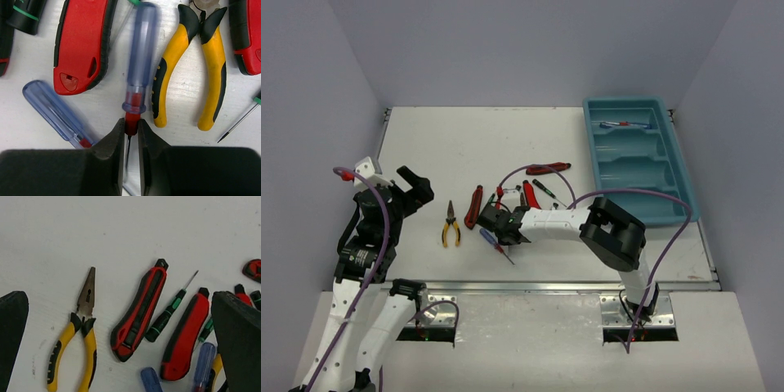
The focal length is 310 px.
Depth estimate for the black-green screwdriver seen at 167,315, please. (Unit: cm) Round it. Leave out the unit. 44
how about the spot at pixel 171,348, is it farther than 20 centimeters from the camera yes
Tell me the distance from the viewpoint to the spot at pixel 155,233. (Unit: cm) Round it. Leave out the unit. 47
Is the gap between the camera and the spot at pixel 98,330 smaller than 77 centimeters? yes
